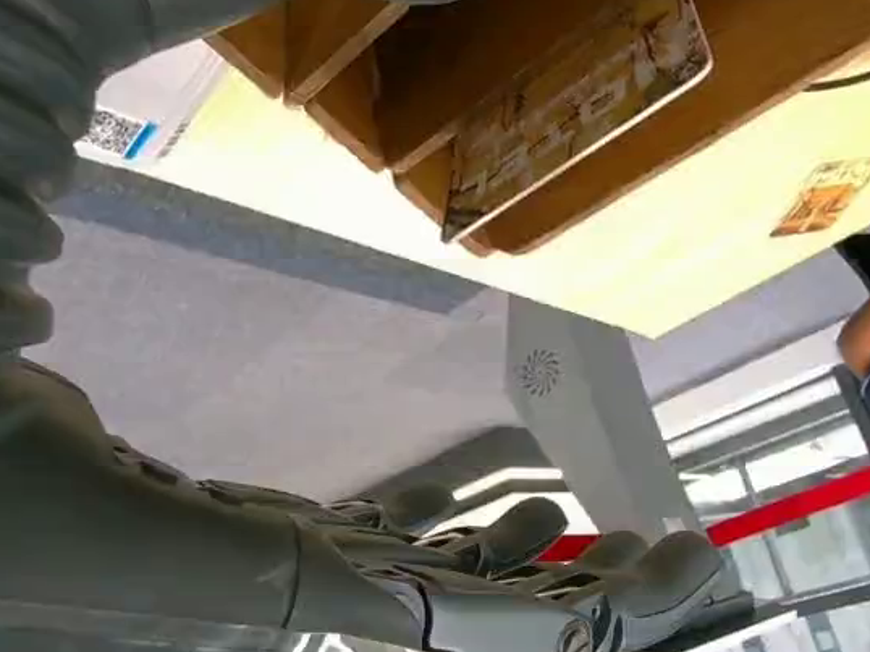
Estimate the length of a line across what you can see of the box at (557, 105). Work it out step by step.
True span ≈ 5.5 cm
Opposite edges: (452, 175), (696, 13)
Apparent span = √((696 - 452)² + (175 - 13)²) = 293 px
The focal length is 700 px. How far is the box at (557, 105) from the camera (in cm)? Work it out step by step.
Distance = focal length · true span / apparent span = 700 · 5.5 / 293 = 13.1 cm
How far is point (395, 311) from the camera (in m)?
1.99
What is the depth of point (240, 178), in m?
0.33
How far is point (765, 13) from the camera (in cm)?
14.2
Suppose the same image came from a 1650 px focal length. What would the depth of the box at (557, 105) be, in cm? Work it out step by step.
Distance = focal length · true span / apparent span = 1650 · 5.5 / 293 = 31.0 cm
